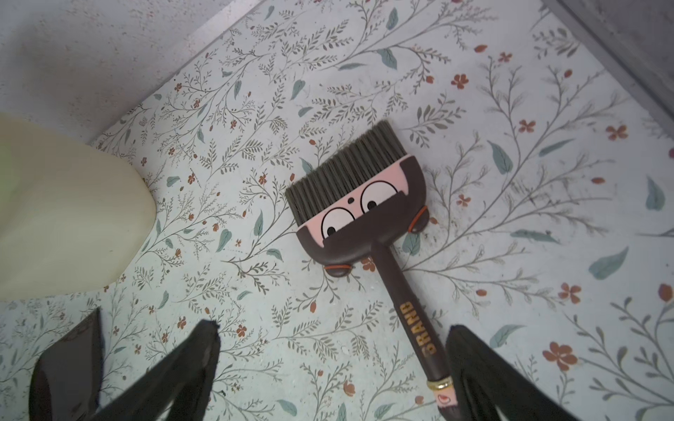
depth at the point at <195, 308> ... 32.4 cm
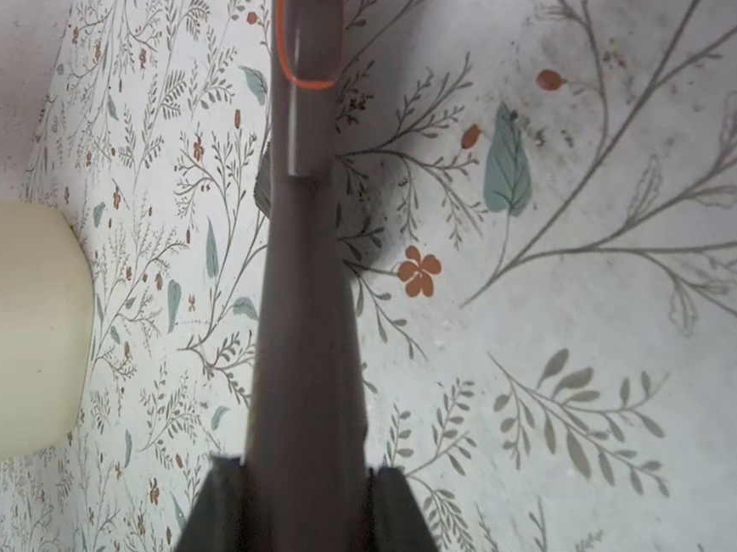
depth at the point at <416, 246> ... 21.0 cm
